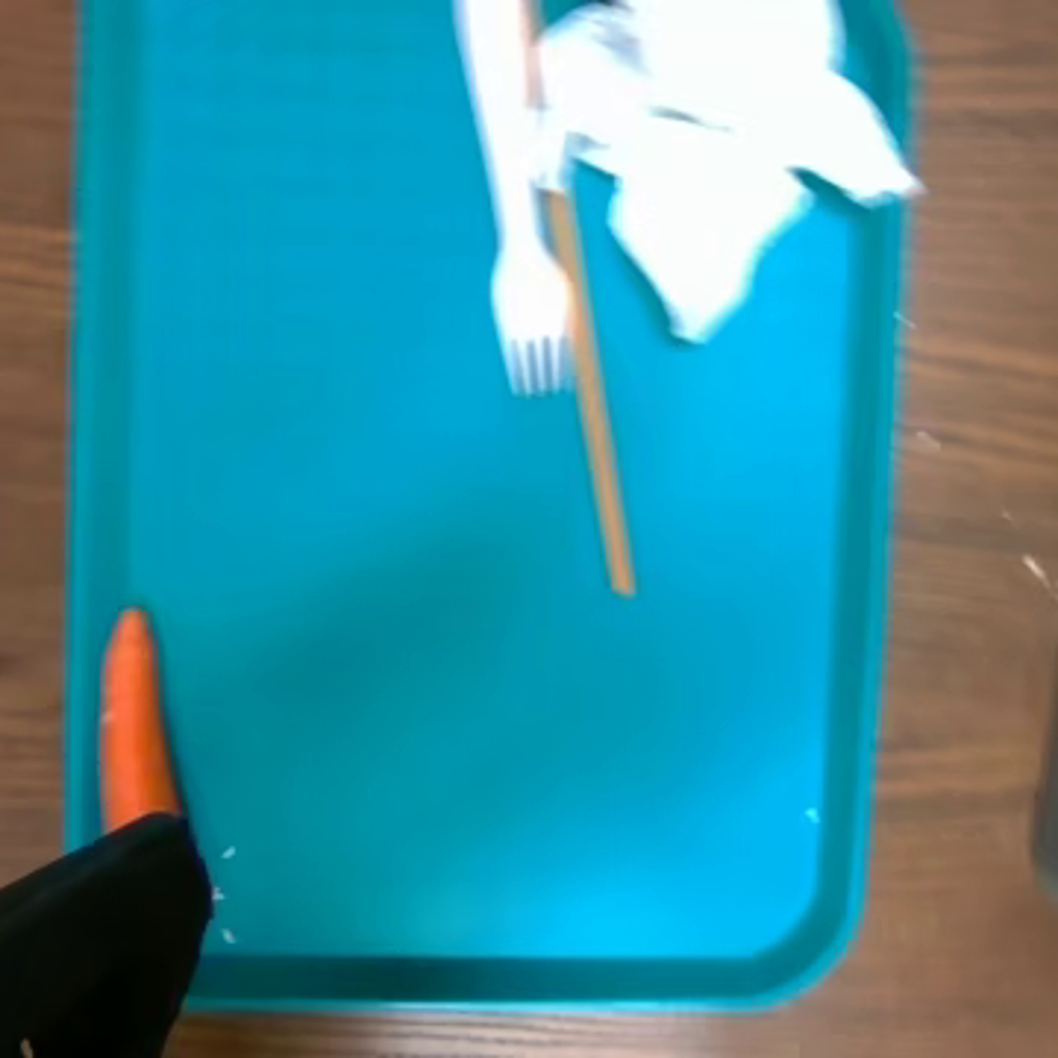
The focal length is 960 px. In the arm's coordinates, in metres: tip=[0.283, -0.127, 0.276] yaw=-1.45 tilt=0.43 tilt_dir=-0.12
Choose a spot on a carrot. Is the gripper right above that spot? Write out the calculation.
Carrot: at (133, 745)
Where the gripper would land: (581, 592)
Offset right in the picture ≈ -0.163 m
Offset up in the picture ≈ -0.055 m
Picture right, in the arm's axes = (cos(yaw), sin(yaw)) = (cos(-1.45), sin(-1.45)) = (0.121, -0.993)
Picture up, in the arm's axes = (-sin(yaw), cos(yaw)) = (0.993, 0.121)
Move = offset right × picture right + offset up × picture up = -0.163 × (0.121, -0.993) + (-0.055) × (0.993, 0.121) = (-0.074, 0.155) m
New position = tip + move = (0.283, -0.127) + (-0.074, 0.155) = (0.209, 0.028) m
Length of the move = √((-0.074)² + 0.155²) = 0.172 m
Lined up (within 0.02 m)? 0.172 ≥ 0.02, so no
